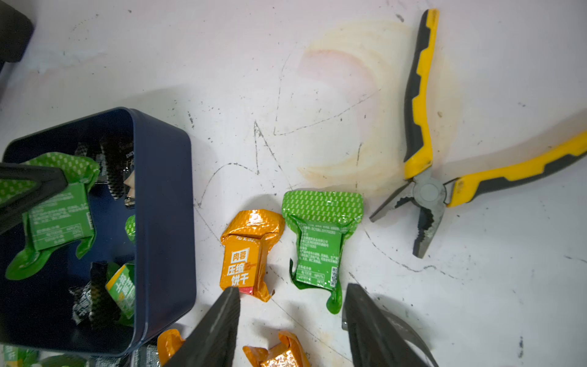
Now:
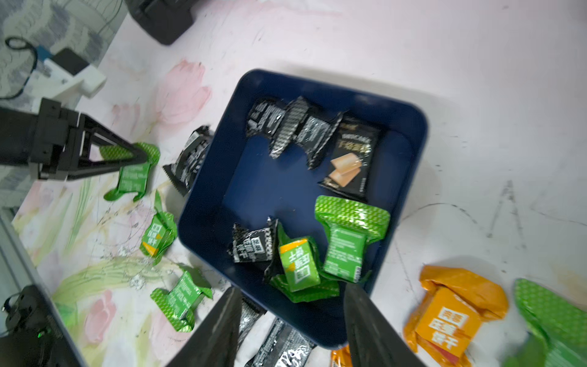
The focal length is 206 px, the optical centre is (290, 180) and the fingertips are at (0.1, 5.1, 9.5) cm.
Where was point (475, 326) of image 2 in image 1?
[257, 252]
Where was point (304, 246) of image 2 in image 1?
[125, 271]
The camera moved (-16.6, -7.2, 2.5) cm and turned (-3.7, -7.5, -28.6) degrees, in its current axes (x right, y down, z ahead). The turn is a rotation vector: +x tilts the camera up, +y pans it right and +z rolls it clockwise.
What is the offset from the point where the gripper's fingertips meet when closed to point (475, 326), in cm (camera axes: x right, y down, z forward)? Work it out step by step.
Match in image 1: (257, 252)
Lens distortion: small
With the camera's turn undone = (257, 252) rotated by (3.7, 7.5, 28.6) degrees = (258, 220)
Shift in x = 258 - 475 = -217 px
Pixels from centre = 258 - 290 = -32 px
Depth = (focal length · move right - pixels from centre · move ahead) / shift = (206 · (-16.6) - (-32) · 2.5) / (-217) = (-3419.6 - (-80)) / (-217) = -3339.6 / (-217) = 15.4 cm
Right of the camera ≈ 13.9 cm
Down from the camera ≈ 10.2 cm
Offset = (right, down, depth) - fingertips = (13.9, 10.2, 15.4) - (0.1, 5.1, 9.5) = (13.8, 5.1, 5.9) cm
Between the fingers? no
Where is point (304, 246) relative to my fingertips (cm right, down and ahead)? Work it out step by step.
Match in image 1: (125, 271)
Lens distortion: small
With the camera's turn undone = (125, 271) rotated by (3.7, 7.5, 28.6) degrees = (149, 175)
Shift in x = 149 - 304 = -155 px
Pixels from centre = 149 - 290 = -141 px
Depth = (focal length · move right - pixels from centre · move ahead) / shift = (206 · (-16.6) - (-141) · 2.5) / (-155) = (-3419.6 - (-352.5)) / (-155) = -3067.1 / (-155) = 19.8 cm
Right of the camera ≈ 1.4 cm
Down from the camera ≈ 5.9 cm
Offset = (right, down, depth) - fingertips = (1.4, 5.9, 19.8) - (0.1, 5.1, 9.5) = (1.3, 0.8, 10.3) cm
Between the fingers? no
